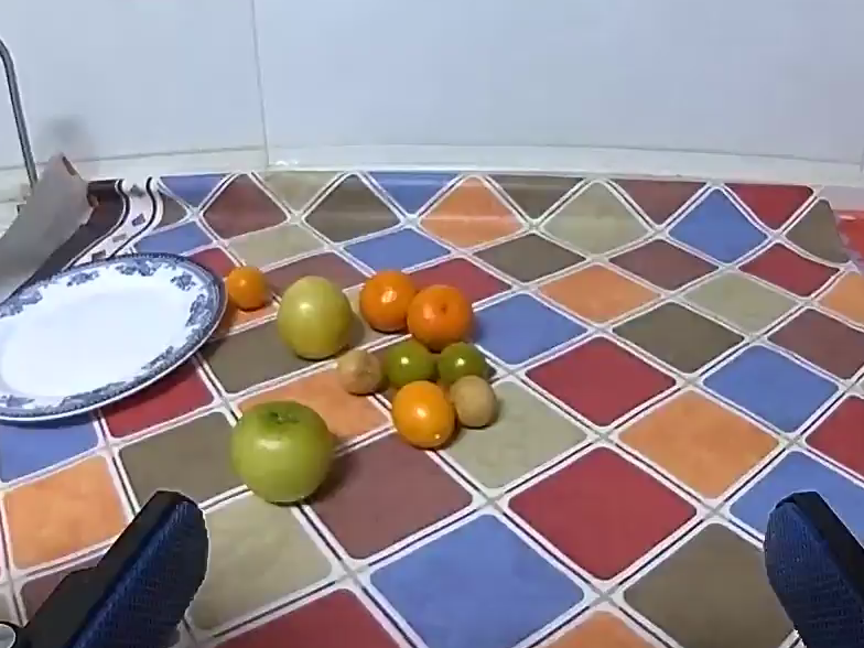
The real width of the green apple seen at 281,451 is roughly 5.1 cm.
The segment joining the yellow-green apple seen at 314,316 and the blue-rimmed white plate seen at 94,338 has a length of 18.4 cm.
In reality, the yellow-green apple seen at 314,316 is 5.0 cm wide.
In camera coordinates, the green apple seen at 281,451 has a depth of 30.0 cm.
